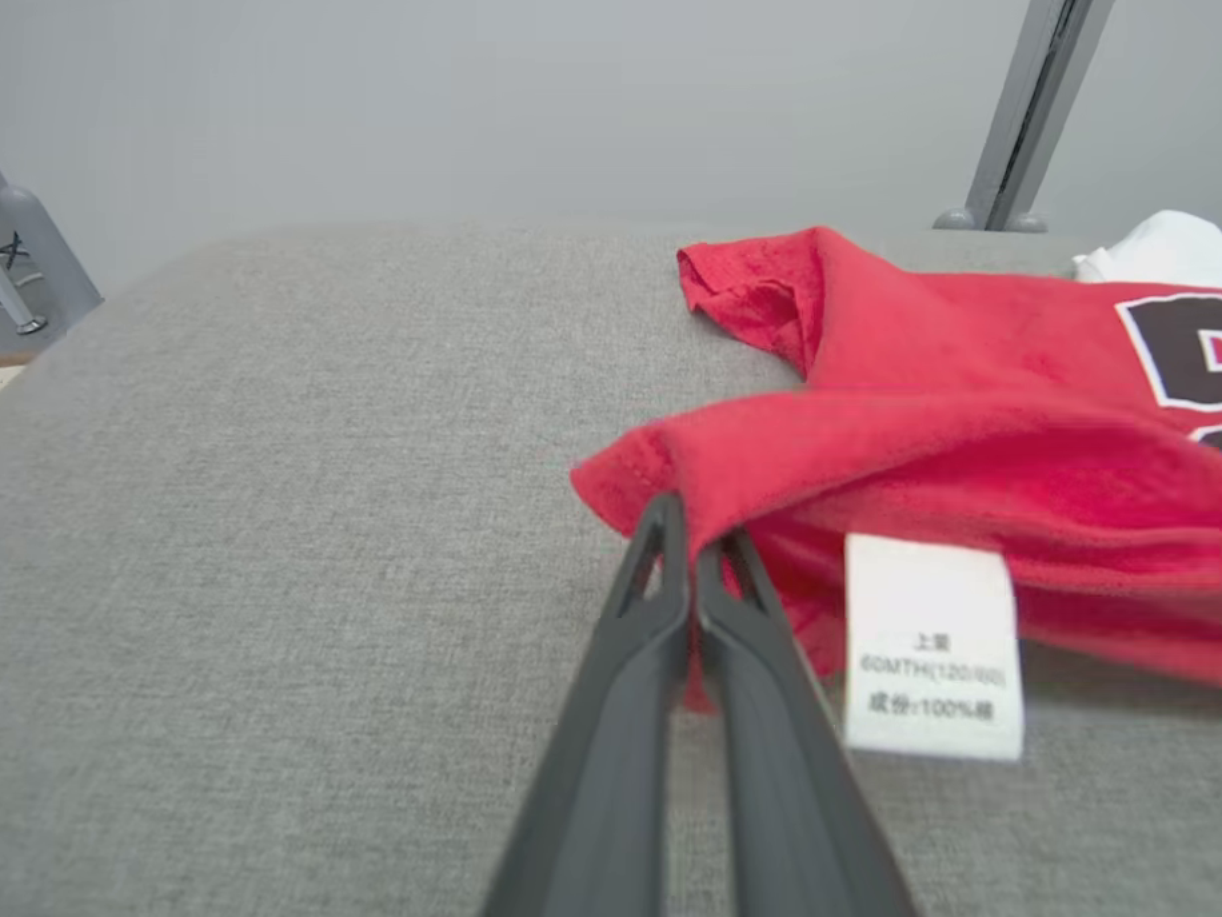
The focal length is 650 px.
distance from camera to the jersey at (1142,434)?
111mm

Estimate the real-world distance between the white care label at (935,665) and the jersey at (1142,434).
57mm

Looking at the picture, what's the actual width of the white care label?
25mm

